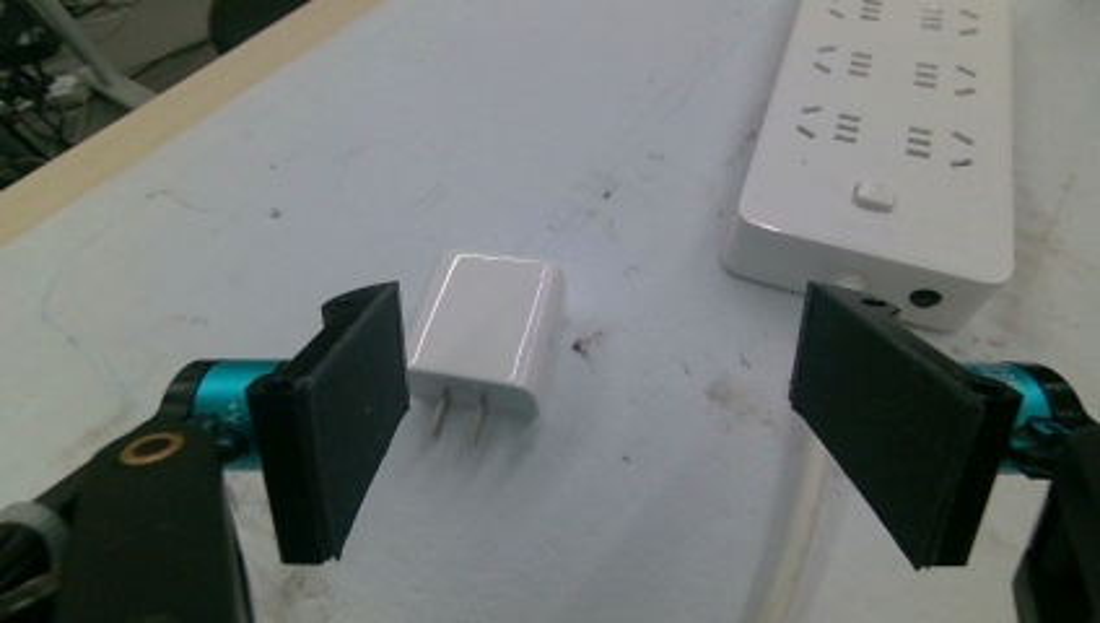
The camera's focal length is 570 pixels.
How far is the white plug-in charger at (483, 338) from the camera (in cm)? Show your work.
True size ≈ 5.2 cm
Opposite edges: (469, 407), (500, 257)
Size in the image = √((500 − 469)² + (407 − 257)²) = 153 px
Depth = focal length × true size / size in the image = 570 × 5.2 / 153 = 19.4 cm
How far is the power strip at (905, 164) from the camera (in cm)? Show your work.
True size ≈ 9.0 cm
Opposite edges: (753, 164), (1010, 164)
Size in the image = 1010 − 753 = 257 px
Depth = focal length × true size / size in the image = 570 × 9.0 / 257 = 20.0 cm
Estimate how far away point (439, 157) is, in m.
0.27
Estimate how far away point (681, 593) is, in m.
0.16
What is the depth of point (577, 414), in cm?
19.3
